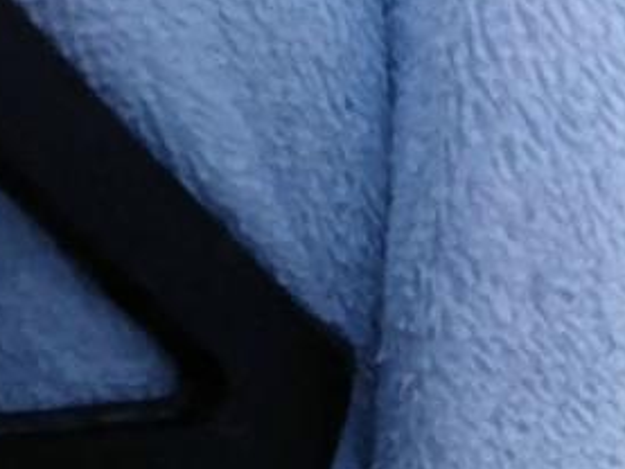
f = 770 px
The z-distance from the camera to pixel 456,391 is 63 mm.
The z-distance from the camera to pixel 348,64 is 67 mm.
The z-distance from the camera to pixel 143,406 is 64 mm.
